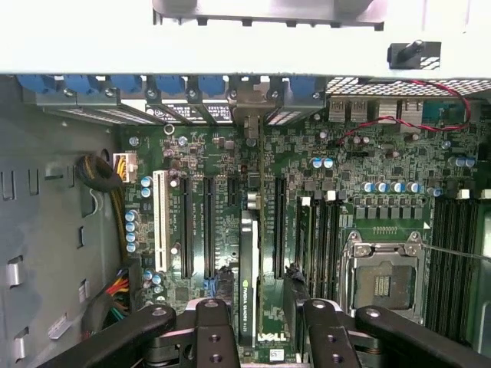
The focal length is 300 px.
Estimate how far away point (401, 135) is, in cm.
26.1
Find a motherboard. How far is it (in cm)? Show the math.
Pixel: (232, 212)
Endpoints: (128, 253), (444, 216)
Size in the image = sqrt((444 - 128)^2 + (253 - 216)^2) = 318 px
Physical size ≈ 28.3 cm
Distance = focal length * physical size / size in the image = 300 * 28.3 / 318 = 26.7 cm
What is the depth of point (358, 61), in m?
0.108
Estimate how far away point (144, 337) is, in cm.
8.7
